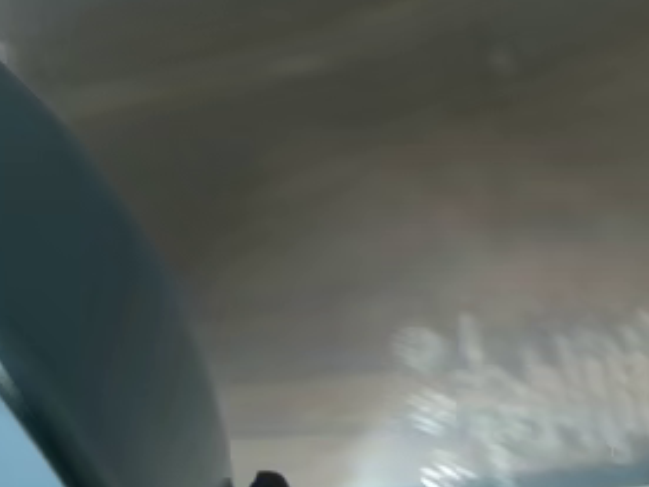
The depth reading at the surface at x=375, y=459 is 7 in.
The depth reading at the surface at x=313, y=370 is 7 in.
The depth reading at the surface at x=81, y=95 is 8 in.
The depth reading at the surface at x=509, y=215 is 7 in.
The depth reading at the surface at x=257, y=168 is 8 in.
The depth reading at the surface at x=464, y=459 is 7 in.
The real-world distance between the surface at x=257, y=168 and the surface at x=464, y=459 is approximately 3 in.
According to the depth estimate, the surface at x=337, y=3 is 7 in from the camera.
